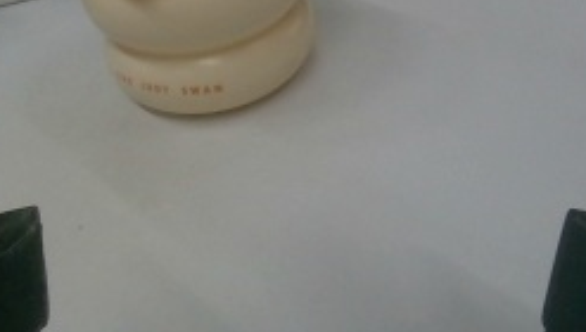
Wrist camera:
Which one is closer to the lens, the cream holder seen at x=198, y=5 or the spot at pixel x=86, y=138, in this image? cream holder seen at x=198, y=5
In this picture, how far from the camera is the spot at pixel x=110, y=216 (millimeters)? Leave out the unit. 200
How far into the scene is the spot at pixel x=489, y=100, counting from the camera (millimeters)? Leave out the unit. 231
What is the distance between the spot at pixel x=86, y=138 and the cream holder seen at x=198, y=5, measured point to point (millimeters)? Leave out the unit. 87
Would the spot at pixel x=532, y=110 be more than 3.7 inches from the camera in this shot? yep
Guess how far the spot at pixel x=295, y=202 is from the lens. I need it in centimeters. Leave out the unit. 19.8
